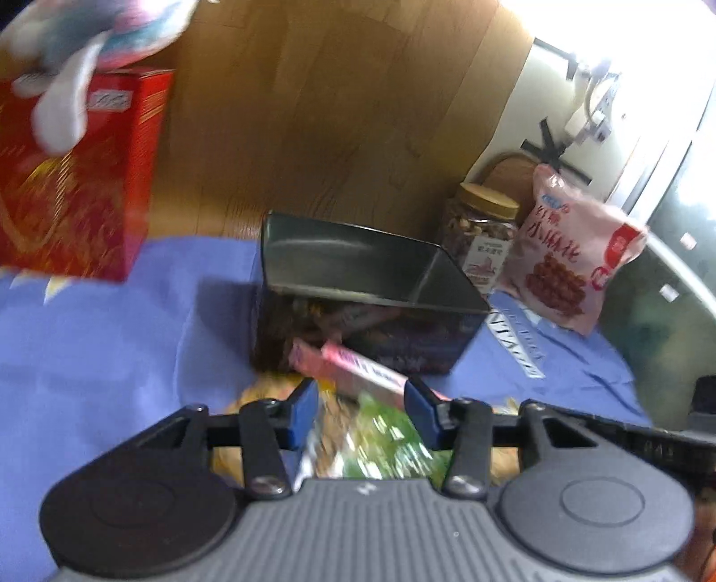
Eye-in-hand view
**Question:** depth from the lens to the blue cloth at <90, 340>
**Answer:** 19.1 centimeters

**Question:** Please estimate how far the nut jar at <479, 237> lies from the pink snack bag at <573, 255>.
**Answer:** 18.2 centimeters

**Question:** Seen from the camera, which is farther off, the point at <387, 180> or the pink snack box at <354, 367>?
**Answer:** the point at <387, 180>

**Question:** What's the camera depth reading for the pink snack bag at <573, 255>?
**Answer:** 44.0 centimeters

